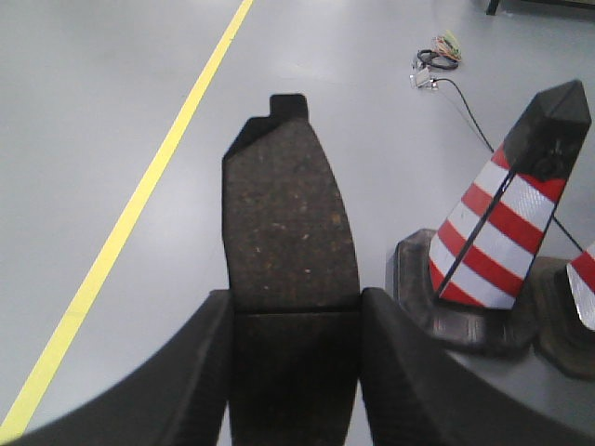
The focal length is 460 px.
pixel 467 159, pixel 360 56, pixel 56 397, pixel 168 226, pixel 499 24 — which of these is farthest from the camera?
pixel 499 24

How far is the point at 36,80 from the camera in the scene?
1.947 meters

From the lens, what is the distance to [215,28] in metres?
2.372

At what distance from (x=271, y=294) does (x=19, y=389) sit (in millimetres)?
1206

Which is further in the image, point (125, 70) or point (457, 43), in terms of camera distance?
point (457, 43)

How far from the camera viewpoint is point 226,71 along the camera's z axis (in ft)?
6.865

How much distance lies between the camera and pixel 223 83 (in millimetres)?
2018

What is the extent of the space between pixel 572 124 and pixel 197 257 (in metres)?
0.996

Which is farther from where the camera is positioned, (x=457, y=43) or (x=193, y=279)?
(x=457, y=43)

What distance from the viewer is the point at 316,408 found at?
0.459 ft

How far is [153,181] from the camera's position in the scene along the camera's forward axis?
1.564 meters

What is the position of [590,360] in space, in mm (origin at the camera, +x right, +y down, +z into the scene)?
(746, 390, 1173)

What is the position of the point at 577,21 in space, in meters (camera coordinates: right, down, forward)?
(1.624, -1.080, 2.674)

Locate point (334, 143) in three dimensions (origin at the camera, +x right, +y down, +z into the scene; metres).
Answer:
(0.143, -0.249, 1.772)

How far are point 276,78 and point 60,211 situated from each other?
107.8 cm

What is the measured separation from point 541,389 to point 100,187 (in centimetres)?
141.6

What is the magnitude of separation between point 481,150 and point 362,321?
5.977ft

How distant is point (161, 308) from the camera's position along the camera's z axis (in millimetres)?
1240

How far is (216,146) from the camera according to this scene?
67.55 inches

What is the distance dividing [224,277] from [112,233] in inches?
15.12

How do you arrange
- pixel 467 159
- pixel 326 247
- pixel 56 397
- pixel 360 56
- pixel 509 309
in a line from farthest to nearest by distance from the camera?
pixel 360 56 > pixel 467 159 > pixel 509 309 > pixel 56 397 > pixel 326 247

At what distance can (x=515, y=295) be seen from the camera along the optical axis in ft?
3.746

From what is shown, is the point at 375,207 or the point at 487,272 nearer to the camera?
the point at 487,272
